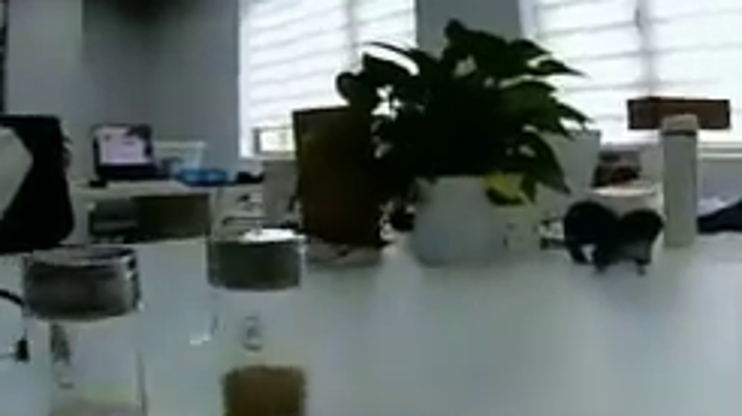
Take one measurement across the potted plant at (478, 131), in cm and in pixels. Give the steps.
Actual size ≈ 29.3 cm
Endpoints: (382, 177), (557, 95)
Size in the image = √((557 − 382)² + (177 − 95)²) = 193 px
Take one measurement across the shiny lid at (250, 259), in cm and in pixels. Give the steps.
Actual size ≈ 4.7 cm
Endpoints: (209, 259), (303, 259)
Size in the image = 303 − 209 = 94 px
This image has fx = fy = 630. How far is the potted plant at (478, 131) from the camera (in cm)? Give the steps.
Depth = focal length × actual size / size in the image = 630 × 29.3 / 193 = 95.6 cm
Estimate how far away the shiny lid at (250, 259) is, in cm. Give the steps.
Depth = focal length × actual size / size in the image = 630 × 4.7 / 94 = 31.5 cm
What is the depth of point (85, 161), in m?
5.001
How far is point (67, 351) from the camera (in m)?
0.247
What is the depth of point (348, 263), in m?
0.953
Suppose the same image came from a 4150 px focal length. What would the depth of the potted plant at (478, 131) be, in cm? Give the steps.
Depth = focal length × actual size / size in the image = 4150 × 29.3 / 193 = 630.0 cm
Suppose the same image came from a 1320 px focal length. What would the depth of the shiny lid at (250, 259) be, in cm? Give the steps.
Depth = focal length × actual size / size in the image = 1320 × 4.7 / 94 = 66.0 cm
